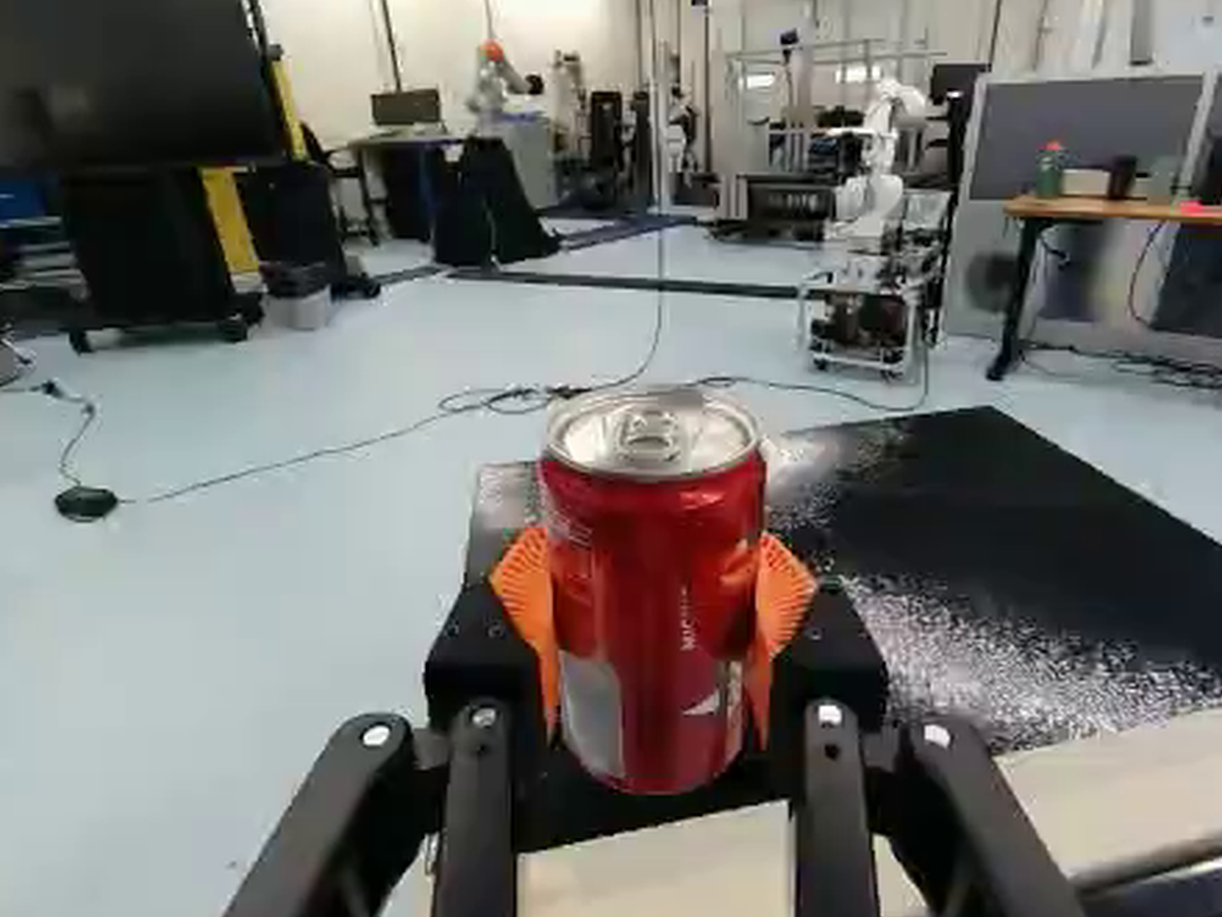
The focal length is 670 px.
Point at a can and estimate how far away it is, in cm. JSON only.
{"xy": [631, 632], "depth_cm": 17.6}
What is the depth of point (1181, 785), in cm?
26.9
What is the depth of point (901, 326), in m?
2.946
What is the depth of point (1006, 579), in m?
0.402
